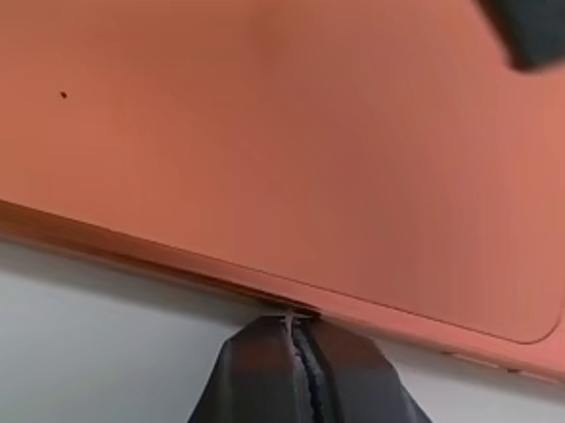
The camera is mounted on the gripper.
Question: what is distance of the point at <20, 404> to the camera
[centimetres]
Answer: Roughly 8.8 centimetres.

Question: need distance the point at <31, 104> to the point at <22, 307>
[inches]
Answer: About 0.9 inches apart.

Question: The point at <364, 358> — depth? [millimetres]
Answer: Roughly 77 millimetres from the viewpoint.

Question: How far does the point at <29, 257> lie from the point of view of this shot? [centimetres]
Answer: It's about 8.7 centimetres away.

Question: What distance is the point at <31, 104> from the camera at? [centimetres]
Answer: Looks like 8.4 centimetres.

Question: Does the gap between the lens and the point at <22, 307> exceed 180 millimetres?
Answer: no

